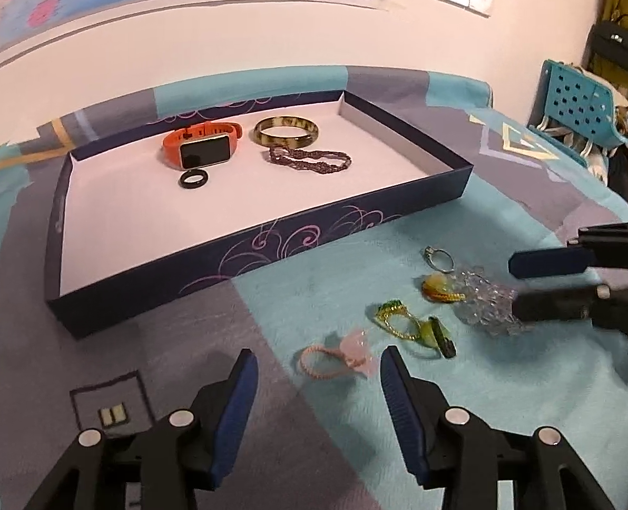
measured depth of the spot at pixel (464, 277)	7 inches
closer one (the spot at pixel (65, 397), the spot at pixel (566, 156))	the spot at pixel (65, 397)
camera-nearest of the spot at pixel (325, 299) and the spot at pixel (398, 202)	the spot at pixel (325, 299)
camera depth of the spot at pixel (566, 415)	5 inches
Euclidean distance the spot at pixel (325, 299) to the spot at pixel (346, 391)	2 inches
